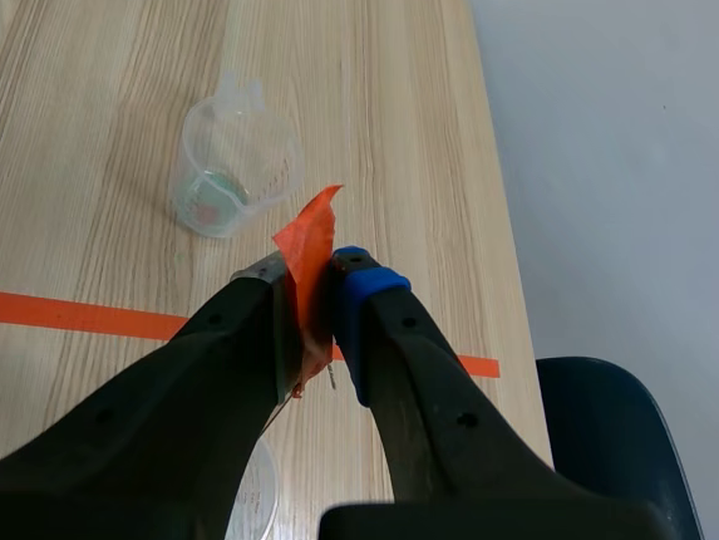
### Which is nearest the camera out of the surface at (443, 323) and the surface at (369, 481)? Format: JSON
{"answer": "surface at (369, 481)"}

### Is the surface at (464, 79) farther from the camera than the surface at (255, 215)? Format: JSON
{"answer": true}

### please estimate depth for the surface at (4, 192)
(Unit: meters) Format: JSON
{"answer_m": 0.346}

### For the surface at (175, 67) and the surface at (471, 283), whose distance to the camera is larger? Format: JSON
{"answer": "surface at (471, 283)"}

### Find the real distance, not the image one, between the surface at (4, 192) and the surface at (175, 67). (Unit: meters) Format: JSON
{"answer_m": 0.192}

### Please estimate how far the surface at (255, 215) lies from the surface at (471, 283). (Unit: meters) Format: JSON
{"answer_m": 0.267}

